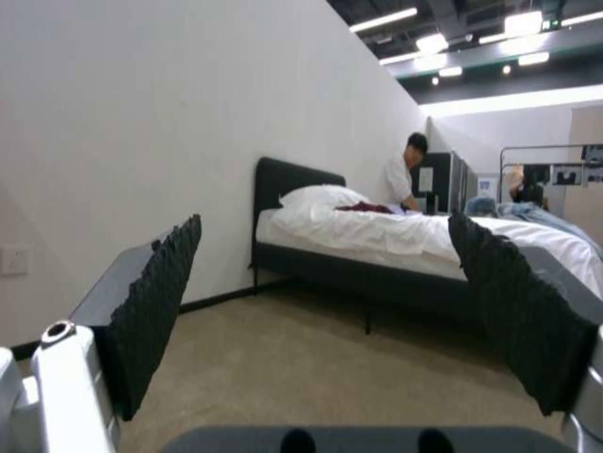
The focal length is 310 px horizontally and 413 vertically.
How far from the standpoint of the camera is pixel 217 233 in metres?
2.16

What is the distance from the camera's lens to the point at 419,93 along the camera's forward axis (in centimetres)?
817.5

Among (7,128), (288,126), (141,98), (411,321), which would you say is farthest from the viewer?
(288,126)

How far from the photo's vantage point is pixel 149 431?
1.02m

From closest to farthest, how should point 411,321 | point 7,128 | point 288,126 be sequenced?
1. point 7,128
2. point 411,321
3. point 288,126

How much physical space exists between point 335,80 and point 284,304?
1.89 metres

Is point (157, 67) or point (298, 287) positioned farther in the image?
point (298, 287)

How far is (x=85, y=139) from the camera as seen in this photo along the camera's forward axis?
4.833ft

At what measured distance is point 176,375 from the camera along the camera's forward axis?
1336 millimetres

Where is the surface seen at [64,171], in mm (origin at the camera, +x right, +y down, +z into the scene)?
(-1118, -197, 1417)

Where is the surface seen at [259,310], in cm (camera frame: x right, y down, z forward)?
(-31.4, 44.0, 217.0)

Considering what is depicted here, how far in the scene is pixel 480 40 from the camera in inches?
266.22

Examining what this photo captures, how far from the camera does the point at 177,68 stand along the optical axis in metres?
1.81

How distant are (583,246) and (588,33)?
6.71m

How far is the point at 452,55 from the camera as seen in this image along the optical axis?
7245 millimetres

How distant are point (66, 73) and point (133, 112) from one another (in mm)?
305

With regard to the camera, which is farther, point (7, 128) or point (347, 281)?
point (347, 281)

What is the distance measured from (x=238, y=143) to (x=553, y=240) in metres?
1.89

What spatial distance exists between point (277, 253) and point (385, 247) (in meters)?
0.85

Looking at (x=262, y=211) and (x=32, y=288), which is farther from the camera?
(x=262, y=211)

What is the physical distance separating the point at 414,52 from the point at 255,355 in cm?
770.1

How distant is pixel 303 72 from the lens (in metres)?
2.77

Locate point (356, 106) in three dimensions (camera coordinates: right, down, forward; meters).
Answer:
(0.633, -1.083, 3.650)
